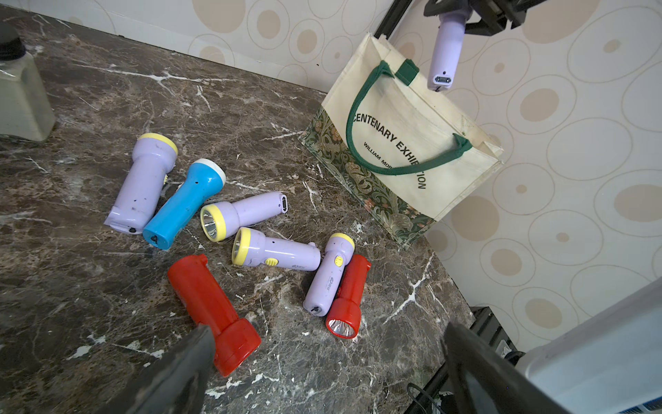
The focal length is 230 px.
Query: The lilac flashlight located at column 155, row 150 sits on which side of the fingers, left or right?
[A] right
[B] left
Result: B
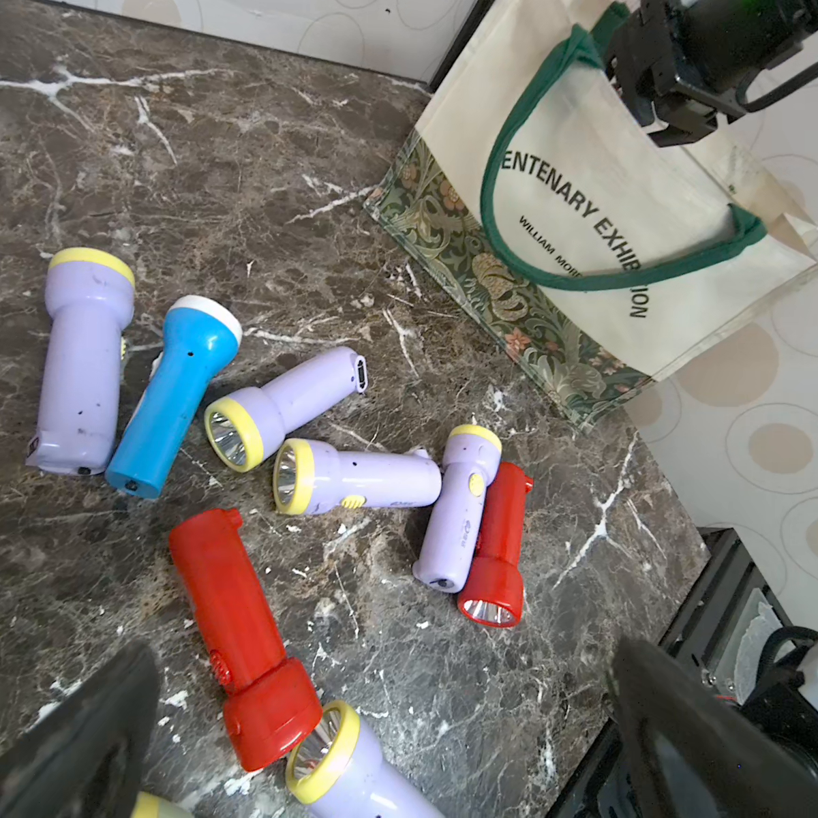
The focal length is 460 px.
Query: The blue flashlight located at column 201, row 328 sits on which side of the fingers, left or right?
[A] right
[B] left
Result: B
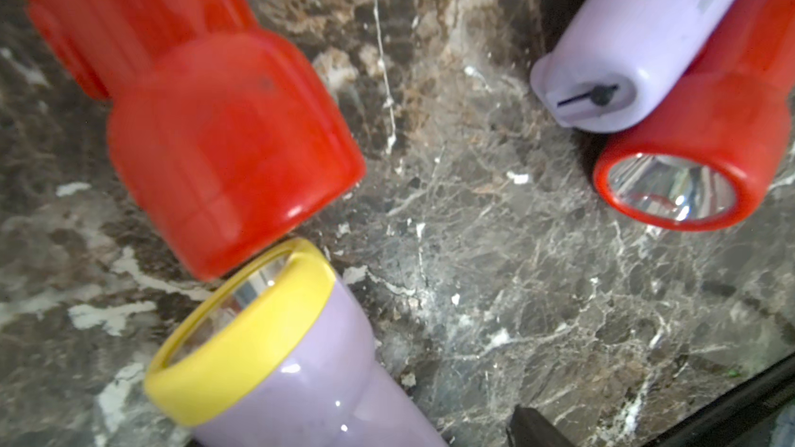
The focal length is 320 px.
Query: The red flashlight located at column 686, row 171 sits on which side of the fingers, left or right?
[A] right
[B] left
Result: A
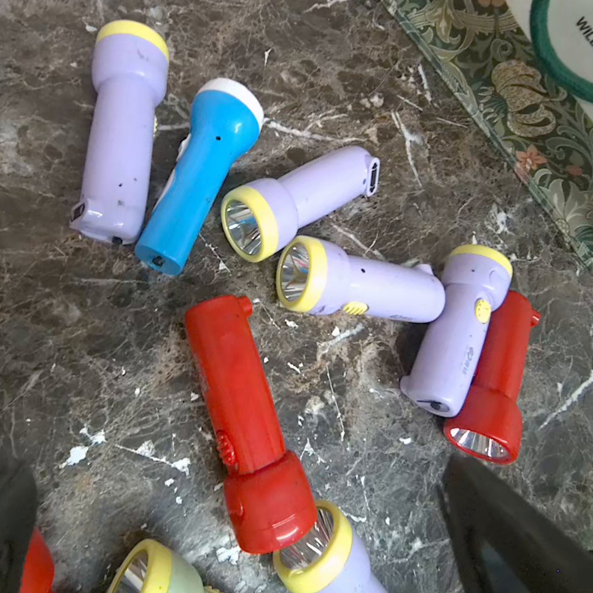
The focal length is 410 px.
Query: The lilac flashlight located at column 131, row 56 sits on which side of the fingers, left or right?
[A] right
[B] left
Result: B
